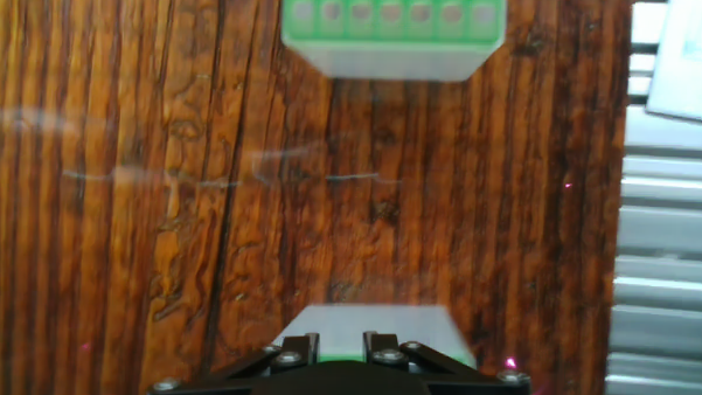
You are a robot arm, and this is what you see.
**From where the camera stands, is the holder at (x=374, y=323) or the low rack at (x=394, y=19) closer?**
the low rack

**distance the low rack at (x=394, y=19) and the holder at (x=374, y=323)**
22.3 cm

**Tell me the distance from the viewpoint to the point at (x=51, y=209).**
46.7 cm

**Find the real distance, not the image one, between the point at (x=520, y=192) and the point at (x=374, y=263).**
13.2 cm

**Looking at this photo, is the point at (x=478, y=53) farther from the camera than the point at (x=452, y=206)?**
no

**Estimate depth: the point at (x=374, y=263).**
44.0 cm

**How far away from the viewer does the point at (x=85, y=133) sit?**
46.1 cm

